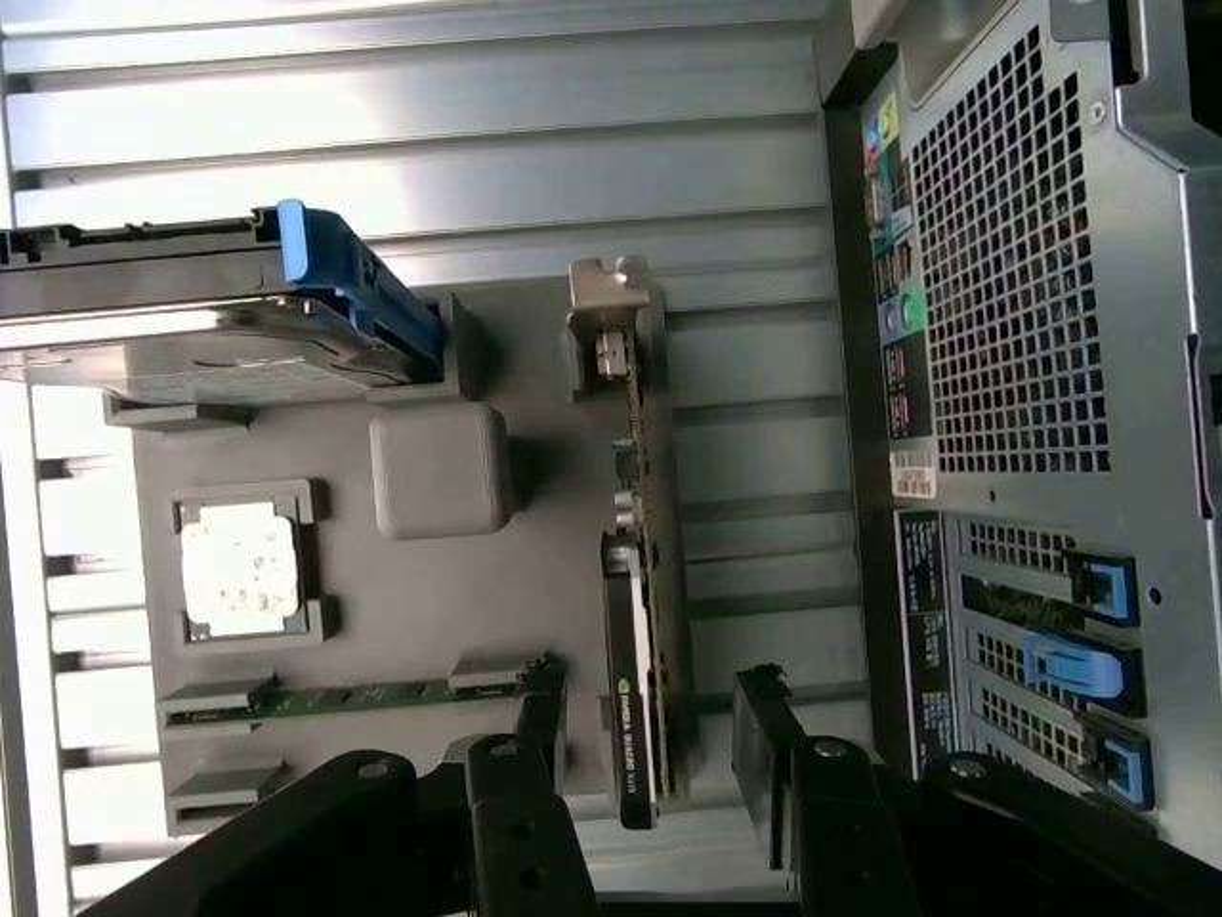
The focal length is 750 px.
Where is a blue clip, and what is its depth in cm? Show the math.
Location: (1054, 660)
Edges: (1068, 691), (1078, 644)
Size in the image = √((1078 − 1068)² + (691 − 644)²) = 48 px
True size ≈ 1.2 cm
Distance = focal length × true size ÷ size in the image = 750 × 1.2 ÷ 48 = 18.8 cm
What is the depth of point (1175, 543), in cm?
15.2
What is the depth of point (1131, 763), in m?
0.166
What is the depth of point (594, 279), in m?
0.184
